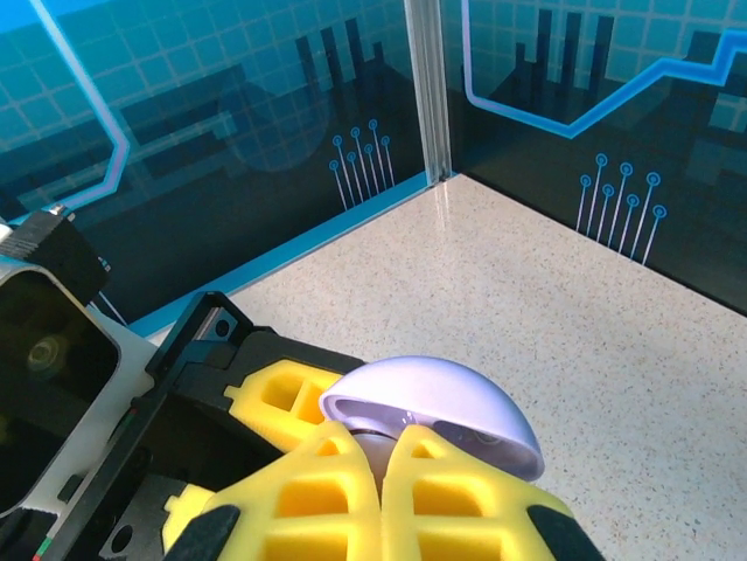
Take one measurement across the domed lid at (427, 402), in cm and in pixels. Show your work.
Physical size: about 3.9 cm
Edges: (342, 378), (533, 433)
Apparent size = sqrt((533 - 342)^2 + (433 - 378)^2) = 199 px
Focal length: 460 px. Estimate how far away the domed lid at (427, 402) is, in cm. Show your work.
Depth = focal length * physical size / apparent size = 460 * 3.9 / 199 = 9.0 cm
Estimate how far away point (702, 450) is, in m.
0.44
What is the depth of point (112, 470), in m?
0.12
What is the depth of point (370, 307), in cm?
66.0
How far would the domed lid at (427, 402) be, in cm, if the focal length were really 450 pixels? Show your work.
Depth = focal length * physical size / apparent size = 450 * 3.9 / 199 = 8.8 cm
